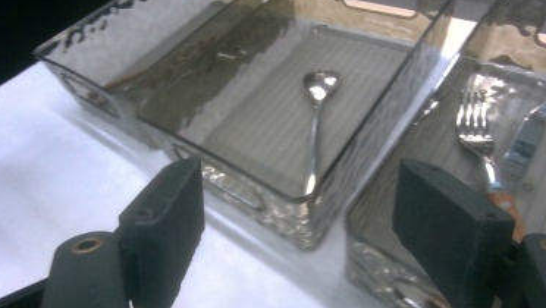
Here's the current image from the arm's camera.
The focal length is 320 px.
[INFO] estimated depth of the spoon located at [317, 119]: 30.4 centimeters
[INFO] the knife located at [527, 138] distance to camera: 25.7 centimeters
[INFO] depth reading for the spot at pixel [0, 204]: 30.7 centimeters
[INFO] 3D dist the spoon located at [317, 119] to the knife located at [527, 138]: 17.0 centimeters
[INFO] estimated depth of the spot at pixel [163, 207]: 6.9 centimeters
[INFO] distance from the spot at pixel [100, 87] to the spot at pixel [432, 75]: 30.9 centimeters
